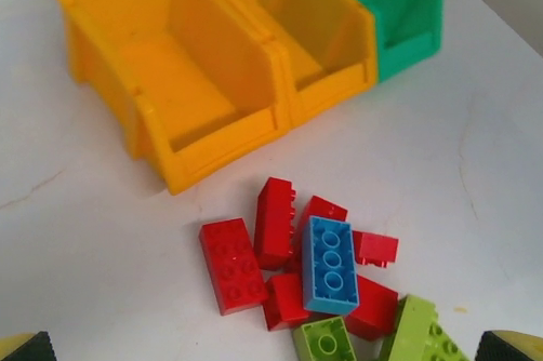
Determine whether the blue brick at <330, 281> is narrower than 2 cm. -> No
What's the overall length of the blue brick at <330, 281>? Roughly is fine. -> 7 cm, roughly.
